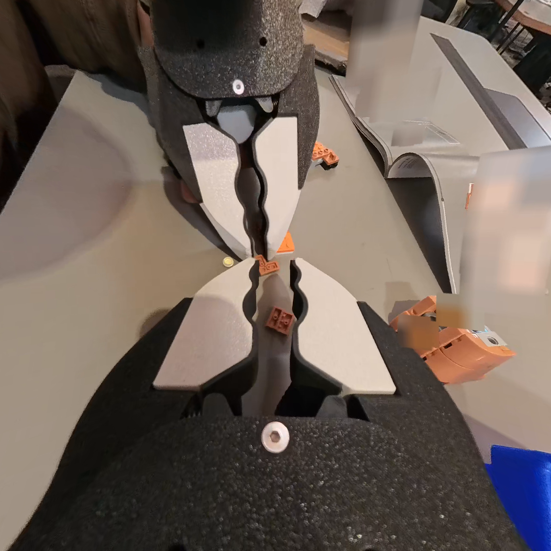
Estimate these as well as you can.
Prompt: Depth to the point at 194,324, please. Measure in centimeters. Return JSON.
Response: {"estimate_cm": 8.2}

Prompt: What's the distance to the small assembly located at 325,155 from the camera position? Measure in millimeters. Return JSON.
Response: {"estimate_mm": 236}

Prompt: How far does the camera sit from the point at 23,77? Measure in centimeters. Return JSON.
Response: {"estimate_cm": 17.5}

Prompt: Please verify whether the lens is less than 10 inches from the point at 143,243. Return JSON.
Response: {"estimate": true}

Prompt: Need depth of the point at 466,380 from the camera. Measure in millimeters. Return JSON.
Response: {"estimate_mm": 157}

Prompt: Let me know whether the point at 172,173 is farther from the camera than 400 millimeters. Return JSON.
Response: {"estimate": false}

